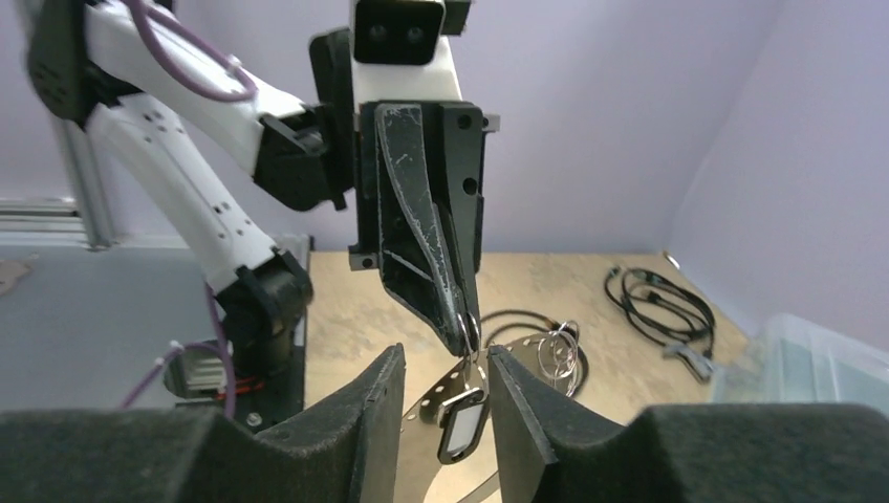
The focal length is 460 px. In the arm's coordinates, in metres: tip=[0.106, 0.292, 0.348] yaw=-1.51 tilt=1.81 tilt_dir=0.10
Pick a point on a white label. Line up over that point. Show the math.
White label: at (461, 424)
Spot straight below the gripper: below the image
Offset right in the image ≈ 0.016 m
Offset up in the image ≈ 0.016 m
Image right, in the arm's axes = (cos(yaw), sin(yaw)) = (cos(-1.51), sin(-1.51)) = (0.061, -0.998)
Image up, in the arm's axes = (-sin(yaw), cos(yaw)) = (0.998, 0.061)
Move = offset right × image right + offset up × image up = 0.016 × (0.061, -0.998) + 0.016 × (0.998, 0.061) = (0.017, -0.015) m
Target = tip + move = (0.106, 0.292) + (0.017, -0.015) = (0.123, 0.277) m
Length of the move = √(0.017² + (-0.015)²) = 0.023 m
Lined up already (within 0.02 m)? 0.023 ≥ 0.02, so no
